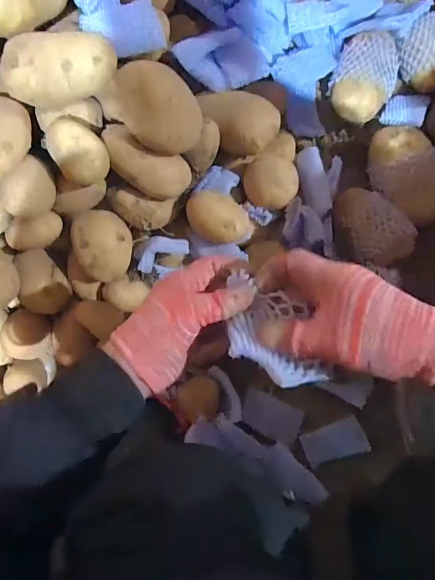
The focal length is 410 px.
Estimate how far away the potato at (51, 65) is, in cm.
48.3
